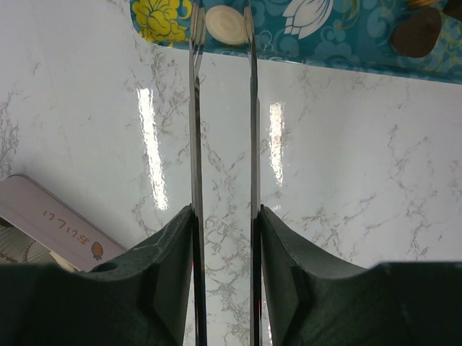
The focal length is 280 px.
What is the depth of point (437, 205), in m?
0.282
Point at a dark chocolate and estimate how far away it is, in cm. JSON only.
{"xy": [414, 39], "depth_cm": 21.0}
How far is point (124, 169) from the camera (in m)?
0.286
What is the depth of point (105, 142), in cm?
27.7
